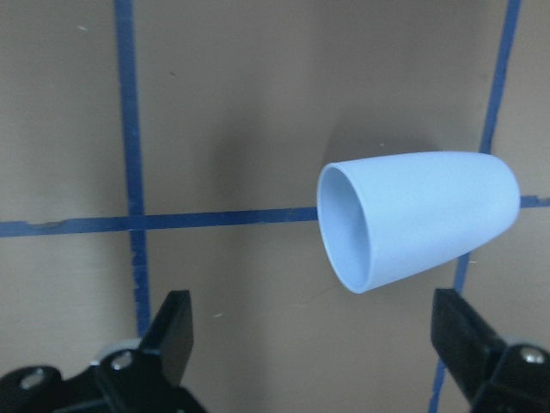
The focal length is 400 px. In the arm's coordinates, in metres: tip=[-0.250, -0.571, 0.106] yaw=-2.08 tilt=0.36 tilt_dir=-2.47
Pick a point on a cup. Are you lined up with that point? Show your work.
Cup: pixel (404, 214)
Spot straight below the gripper: (244, 209)
Offset right in the picture ≈ 0.072 m
Offset up in the picture ≈ 0.011 m
Picture right, in the arm's axes = (cos(yaw), sin(yaw)) = (cos(-2.08), sin(-2.08)) = (-0.487, -0.873)
Picture up, in the arm's axes = (-sin(yaw), cos(yaw)) = (0.873, -0.487)
Move = offset right × picture right + offset up × picture up = 0.072 × (-0.487, -0.873) + 0.011 × (0.873, -0.487) = (-0.025, -0.068) m
New position = tip + move = (-0.250, -0.571) + (-0.025, -0.068) = (-0.275, -0.639) m
Distance to move = √((-0.025)² + (-0.068)²) = 0.072 m
Lined up (within 0.02 m)? 0.072 ≥ 0.02, so no
